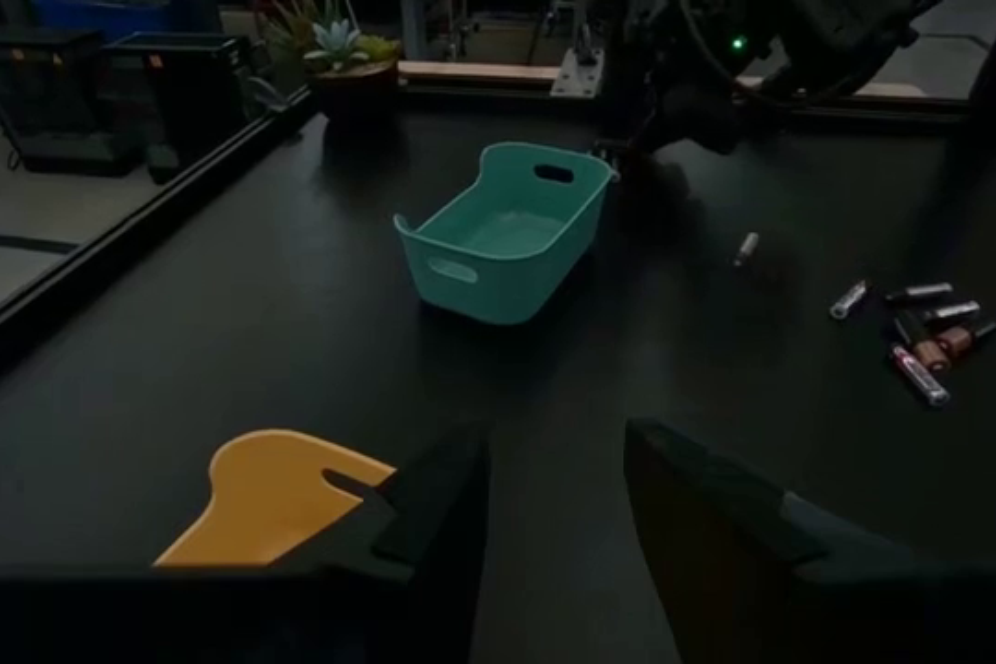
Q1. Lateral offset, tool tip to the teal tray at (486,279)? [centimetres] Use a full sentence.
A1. Compared with the fingertips, the teal tray at (486,279) sits off to the side by 1.9 centimetres to the left.

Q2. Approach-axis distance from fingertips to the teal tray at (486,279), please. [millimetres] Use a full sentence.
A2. The approach-axis offset between the TCP and the teal tray at (486,279) is 243 millimetres.

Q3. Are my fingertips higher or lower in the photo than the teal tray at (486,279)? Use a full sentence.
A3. The fingertips are lower in the photo.

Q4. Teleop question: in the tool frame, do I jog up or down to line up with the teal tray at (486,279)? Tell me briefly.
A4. Shift down.

